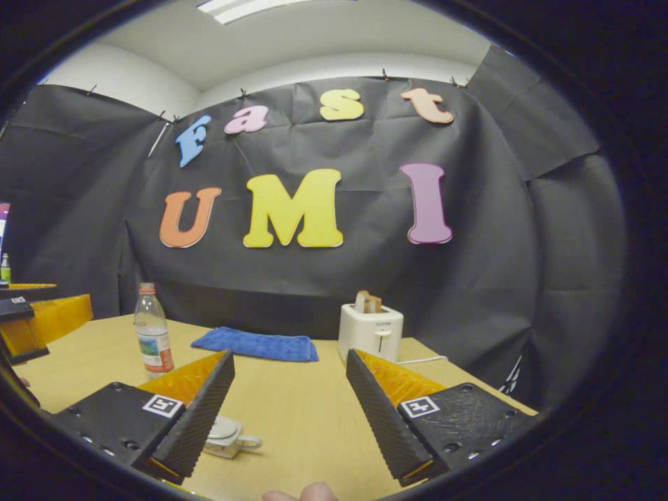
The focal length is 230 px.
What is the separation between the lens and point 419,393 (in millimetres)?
83

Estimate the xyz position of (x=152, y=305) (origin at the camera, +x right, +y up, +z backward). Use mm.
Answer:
(-301, -107, -266)

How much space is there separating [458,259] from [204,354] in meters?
0.81

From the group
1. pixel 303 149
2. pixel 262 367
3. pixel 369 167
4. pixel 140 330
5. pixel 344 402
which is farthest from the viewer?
pixel 303 149

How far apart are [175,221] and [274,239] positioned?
506 millimetres

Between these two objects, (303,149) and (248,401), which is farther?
(303,149)

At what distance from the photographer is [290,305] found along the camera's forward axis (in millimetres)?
695

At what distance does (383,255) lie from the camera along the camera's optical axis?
677 millimetres

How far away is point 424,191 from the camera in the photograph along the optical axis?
0.65m

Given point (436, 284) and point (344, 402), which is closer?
point (344, 402)

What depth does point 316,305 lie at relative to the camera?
691 mm

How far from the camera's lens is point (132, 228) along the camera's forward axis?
76.1cm

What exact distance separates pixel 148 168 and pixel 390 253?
1.38m

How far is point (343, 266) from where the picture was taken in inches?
27.27

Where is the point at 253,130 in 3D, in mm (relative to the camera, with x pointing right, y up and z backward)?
(-353, 663, -864)

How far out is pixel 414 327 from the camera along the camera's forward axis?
0.68 m

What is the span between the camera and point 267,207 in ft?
2.52

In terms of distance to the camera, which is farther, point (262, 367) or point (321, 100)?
point (321, 100)

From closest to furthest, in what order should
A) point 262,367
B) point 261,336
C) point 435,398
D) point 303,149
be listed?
point 435,398 < point 262,367 < point 261,336 < point 303,149

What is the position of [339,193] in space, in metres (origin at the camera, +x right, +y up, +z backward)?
(0.025, 0.221, -0.732)

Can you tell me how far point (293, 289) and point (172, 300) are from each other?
21.33 inches

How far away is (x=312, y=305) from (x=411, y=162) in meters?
0.64

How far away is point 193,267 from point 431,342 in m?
0.94
